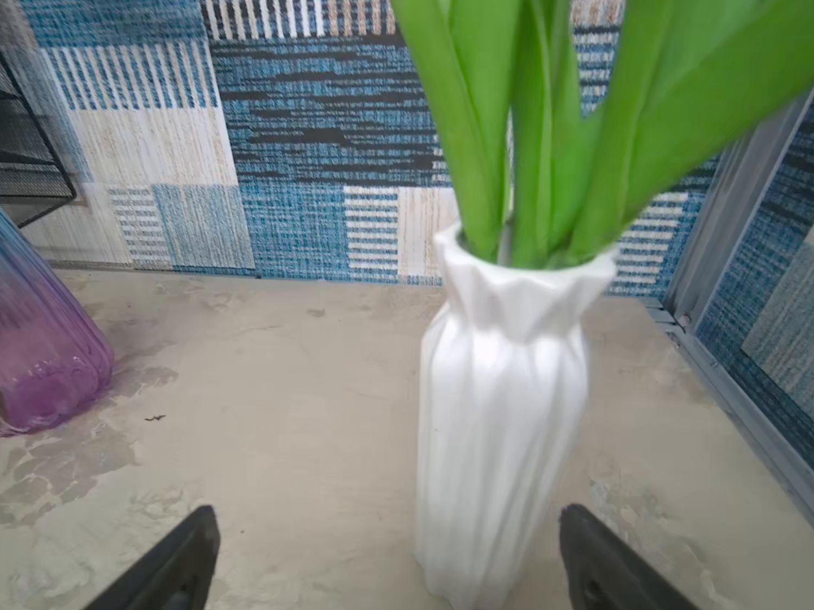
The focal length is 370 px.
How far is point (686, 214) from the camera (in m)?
0.396
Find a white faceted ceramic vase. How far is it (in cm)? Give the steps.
Pixel: (500, 422)
Edge pixels: (418, 413), (576, 434)
Apparent span = sqrt((576 - 418)**2 + (434 - 413)**2) = 159 px
True span ~ 5.1 cm
Depth = focal length * true span / apparent span = 370 * 5.1 / 159 = 11.9 cm
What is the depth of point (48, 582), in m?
0.210
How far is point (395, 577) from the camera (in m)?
0.208
